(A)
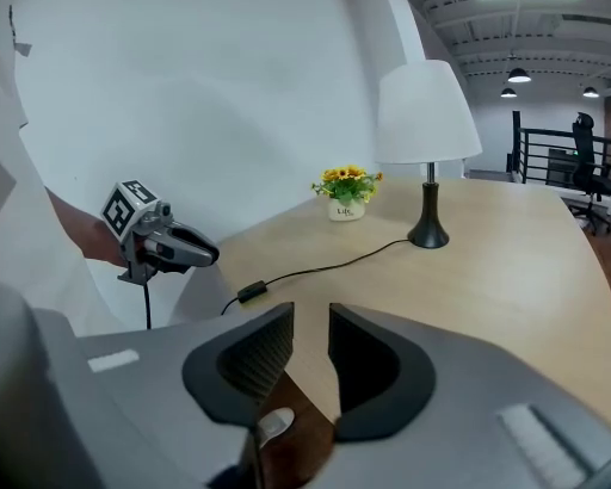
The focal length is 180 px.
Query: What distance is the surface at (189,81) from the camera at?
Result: The depth is 42.2 cm.
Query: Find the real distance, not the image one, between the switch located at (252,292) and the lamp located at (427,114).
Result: Around 45.1 cm, point to point.
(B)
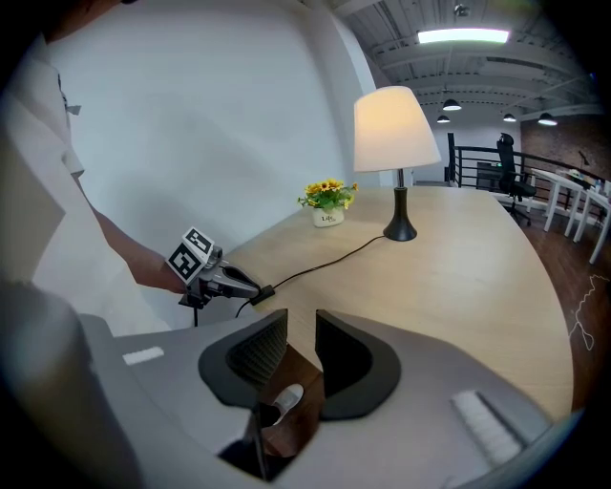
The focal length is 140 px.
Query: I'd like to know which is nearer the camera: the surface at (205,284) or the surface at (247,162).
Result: The surface at (205,284).
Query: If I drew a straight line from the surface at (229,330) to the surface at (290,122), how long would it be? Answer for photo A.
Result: Roughly 84.3 cm in a straight line.
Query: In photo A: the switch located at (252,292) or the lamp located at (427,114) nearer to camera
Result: That would be the lamp.
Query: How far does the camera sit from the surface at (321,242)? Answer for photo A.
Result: Close to 49.4 cm.
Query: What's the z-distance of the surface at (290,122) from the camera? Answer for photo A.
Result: Somewhere near 68.9 cm.
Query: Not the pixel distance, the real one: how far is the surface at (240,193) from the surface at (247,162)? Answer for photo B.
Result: That's roughly 15.7 cm.
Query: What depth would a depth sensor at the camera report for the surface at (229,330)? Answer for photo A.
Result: Maybe 7.8 cm.
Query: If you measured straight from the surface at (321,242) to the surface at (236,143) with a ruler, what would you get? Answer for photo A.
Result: The distance is about 49.5 cm.
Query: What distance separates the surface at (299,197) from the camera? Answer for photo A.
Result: I'd estimate 82.4 cm.
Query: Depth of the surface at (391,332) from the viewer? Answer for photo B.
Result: Approximately 6.7 cm.
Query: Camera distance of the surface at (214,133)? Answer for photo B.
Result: Roughly 47.2 cm from the viewpoint.
